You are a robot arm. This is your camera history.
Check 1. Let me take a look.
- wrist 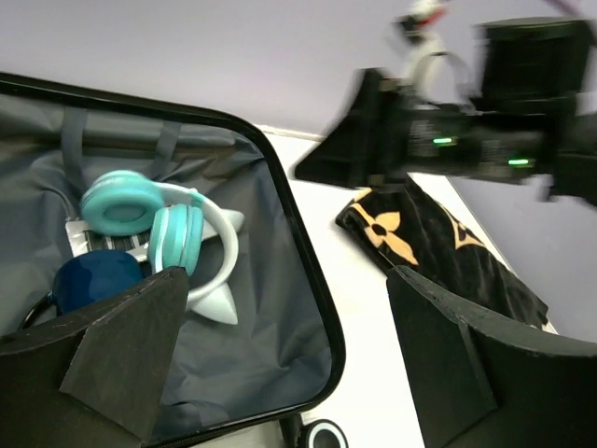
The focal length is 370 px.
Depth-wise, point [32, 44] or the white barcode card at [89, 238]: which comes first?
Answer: The white barcode card at [89, 238]
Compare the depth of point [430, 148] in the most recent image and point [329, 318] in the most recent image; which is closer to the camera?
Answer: Point [430, 148] in the most recent image
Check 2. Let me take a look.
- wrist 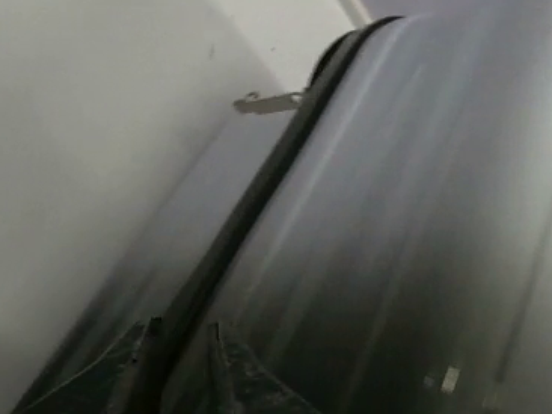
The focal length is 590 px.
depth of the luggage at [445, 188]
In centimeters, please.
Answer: Approximately 18.7 cm
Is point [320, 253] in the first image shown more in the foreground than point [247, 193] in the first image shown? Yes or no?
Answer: No
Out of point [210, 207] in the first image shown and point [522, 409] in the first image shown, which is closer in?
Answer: Point [522, 409] in the first image shown
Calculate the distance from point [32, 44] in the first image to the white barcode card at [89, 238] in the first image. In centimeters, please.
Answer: Approximately 31.7 cm
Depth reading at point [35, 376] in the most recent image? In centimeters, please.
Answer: Approximately 29.7 cm
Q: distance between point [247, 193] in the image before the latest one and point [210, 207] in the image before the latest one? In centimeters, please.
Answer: Approximately 8.5 cm
